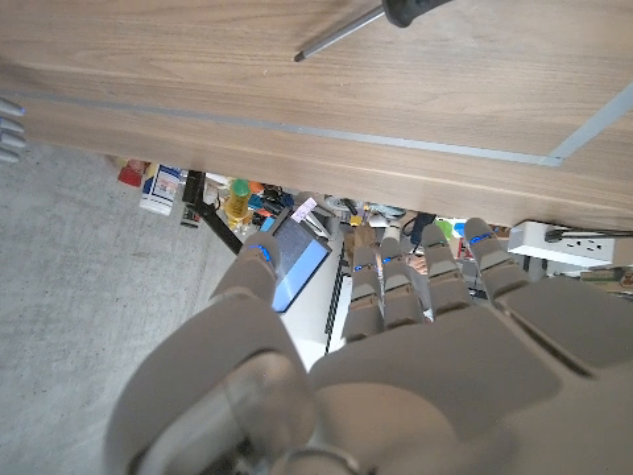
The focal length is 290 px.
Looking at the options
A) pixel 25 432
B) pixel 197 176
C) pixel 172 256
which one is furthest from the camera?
pixel 172 256

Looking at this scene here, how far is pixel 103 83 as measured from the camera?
0.436 metres

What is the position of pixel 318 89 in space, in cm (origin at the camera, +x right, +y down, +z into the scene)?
(0.3, -14.4, 31.8)

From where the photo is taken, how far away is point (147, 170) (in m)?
1.127

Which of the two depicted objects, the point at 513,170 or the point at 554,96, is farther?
the point at 513,170

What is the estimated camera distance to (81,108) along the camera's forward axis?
21.72 inches

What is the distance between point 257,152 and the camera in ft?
1.745

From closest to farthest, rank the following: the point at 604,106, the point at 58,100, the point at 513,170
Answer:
the point at 604,106
the point at 513,170
the point at 58,100

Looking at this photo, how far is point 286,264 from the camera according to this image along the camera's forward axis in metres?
1.012

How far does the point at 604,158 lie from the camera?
299 millimetres

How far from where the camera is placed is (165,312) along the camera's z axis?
1.569m

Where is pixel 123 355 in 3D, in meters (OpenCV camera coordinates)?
(-0.879, 0.499, 1.362)

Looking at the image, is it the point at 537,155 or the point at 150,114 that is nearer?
the point at 537,155

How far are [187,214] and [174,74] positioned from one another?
3.441 feet

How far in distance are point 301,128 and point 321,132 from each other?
0.028 meters

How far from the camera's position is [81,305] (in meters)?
1.150

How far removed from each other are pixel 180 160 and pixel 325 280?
1795 mm

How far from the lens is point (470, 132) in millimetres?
317

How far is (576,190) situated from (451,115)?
0.730 feet

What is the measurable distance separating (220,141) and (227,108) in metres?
0.125

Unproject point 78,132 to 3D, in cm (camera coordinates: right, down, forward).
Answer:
(-52.8, -21.3, 69.1)

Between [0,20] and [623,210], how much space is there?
0.804 m

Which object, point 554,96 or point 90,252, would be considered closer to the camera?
point 554,96
